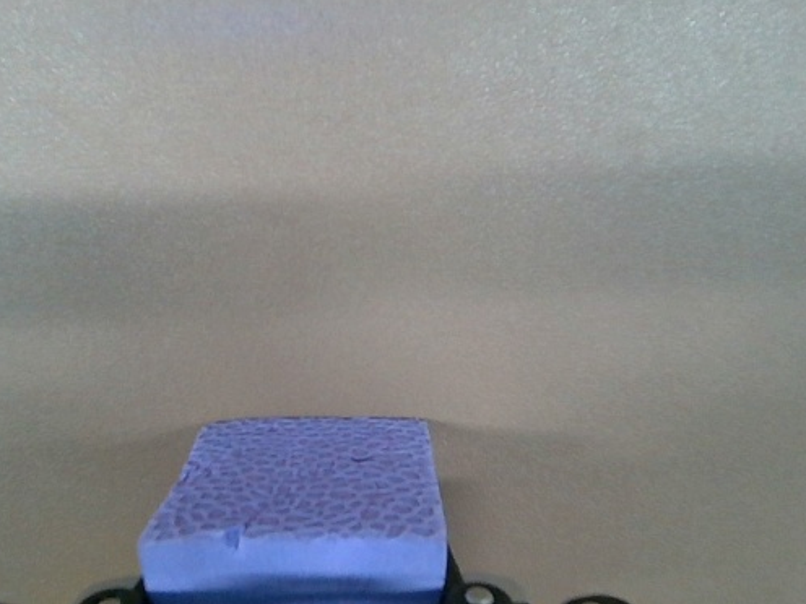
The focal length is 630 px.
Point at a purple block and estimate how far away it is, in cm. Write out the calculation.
Pixel: (293, 552)
Edges: (140, 556), (446, 556)
Size in pixels = 446 - 140 = 306 px
True size: about 5.6 cm
Depth = focal length * true size / size in pixels = 630 * 5.6 / 306 = 11.5 cm
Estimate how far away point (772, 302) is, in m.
0.16
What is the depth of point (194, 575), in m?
0.11
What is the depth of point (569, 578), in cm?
17.9
